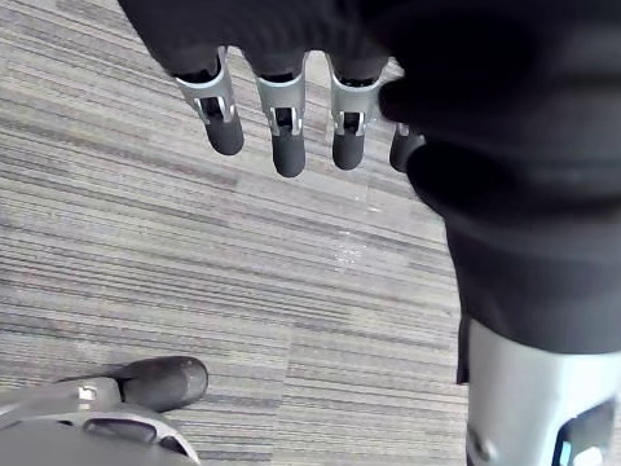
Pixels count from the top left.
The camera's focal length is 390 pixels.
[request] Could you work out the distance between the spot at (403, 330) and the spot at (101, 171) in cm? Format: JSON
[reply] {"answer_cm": 52}
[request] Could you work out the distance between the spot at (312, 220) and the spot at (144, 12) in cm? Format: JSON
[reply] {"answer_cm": 55}
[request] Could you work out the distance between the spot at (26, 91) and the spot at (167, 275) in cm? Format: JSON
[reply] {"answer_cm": 31}
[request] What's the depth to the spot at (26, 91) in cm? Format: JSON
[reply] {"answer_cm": 55}
